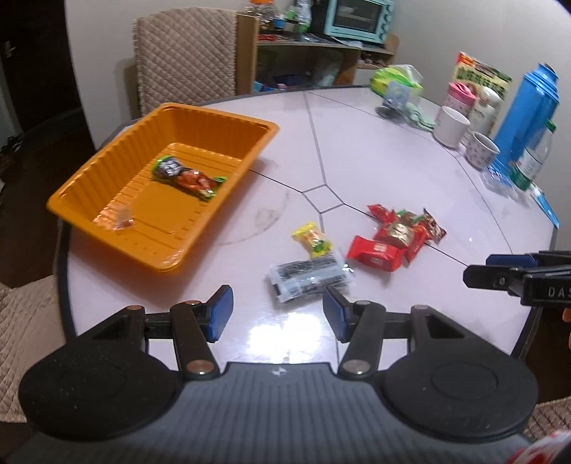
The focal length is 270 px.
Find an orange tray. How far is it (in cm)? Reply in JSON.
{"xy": [107, 157], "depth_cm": 30.8}
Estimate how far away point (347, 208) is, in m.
0.37
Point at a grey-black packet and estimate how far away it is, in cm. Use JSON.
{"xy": [309, 277], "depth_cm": 26.7}
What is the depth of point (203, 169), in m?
0.39
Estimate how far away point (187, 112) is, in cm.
39.3
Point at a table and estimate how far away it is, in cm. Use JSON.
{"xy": [375, 161], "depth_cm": 46.4}
